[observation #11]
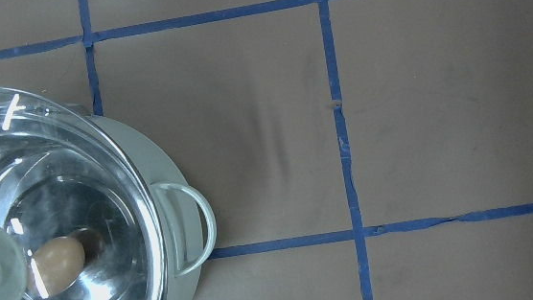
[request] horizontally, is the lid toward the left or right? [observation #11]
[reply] left
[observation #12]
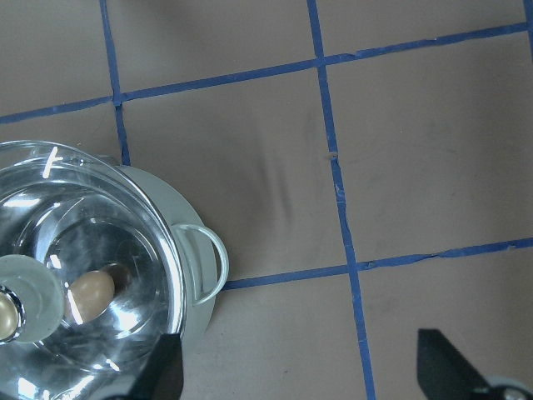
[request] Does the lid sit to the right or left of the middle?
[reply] left
